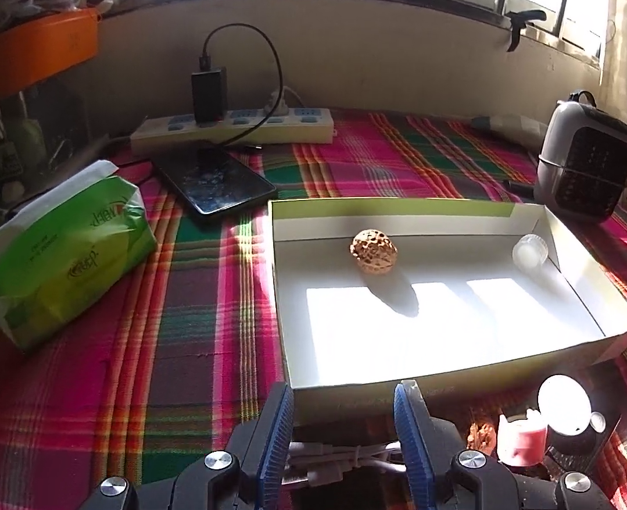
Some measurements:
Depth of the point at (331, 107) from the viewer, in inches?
21.5 in from the camera.
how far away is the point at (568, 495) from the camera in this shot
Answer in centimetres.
Estimated at 5.0 cm.
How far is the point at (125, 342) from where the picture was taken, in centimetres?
Maybe 19.2 cm.
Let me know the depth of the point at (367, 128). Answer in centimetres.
The depth is 48.7 cm.
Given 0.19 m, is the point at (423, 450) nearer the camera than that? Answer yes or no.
yes
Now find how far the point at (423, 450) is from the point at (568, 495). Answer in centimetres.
Roughly 3.9 cm in a straight line.
